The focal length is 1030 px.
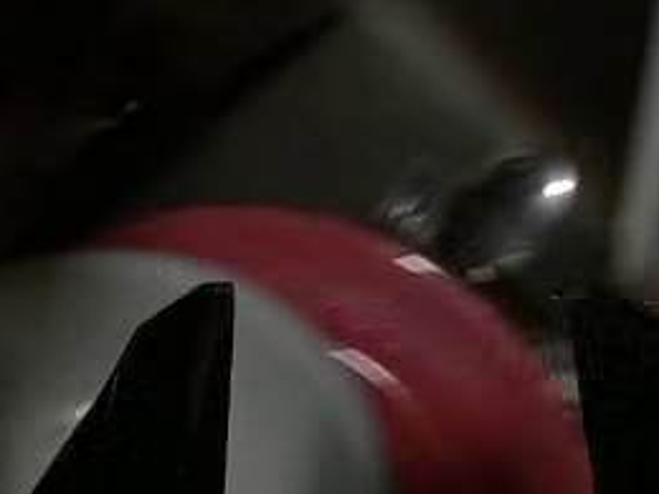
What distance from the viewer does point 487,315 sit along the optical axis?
337mm

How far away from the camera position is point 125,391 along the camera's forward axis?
0.089 metres

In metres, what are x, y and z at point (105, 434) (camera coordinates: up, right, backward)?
(-0.015, -0.018, -0.084)

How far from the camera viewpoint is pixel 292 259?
31.9cm

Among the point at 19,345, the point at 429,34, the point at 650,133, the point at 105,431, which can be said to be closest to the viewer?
the point at 105,431

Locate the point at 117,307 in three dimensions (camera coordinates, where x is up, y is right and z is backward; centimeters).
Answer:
(-1.5, -5.5, -26.8)

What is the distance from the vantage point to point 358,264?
327 millimetres

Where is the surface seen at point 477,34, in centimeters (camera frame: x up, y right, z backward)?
(8.8, 6.1, -41.2)

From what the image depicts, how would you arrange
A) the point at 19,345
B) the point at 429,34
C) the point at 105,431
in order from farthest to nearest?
the point at 429,34
the point at 19,345
the point at 105,431

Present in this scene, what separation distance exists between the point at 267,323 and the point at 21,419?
6.8 centimetres

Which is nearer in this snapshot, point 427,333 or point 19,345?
point 19,345

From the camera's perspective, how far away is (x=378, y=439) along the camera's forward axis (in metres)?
0.289

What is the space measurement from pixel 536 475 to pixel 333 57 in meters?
0.195

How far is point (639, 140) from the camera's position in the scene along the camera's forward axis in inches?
12.39

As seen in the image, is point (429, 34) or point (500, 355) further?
point (429, 34)

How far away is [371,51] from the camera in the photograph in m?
0.424

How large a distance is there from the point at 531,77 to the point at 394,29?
0.060m

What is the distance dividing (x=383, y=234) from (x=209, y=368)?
0.310m

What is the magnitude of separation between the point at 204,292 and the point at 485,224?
322mm

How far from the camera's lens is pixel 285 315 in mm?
284

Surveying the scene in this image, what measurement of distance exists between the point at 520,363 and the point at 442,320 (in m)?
0.029

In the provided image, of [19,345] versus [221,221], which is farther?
[221,221]

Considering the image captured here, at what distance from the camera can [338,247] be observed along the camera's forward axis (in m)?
0.331
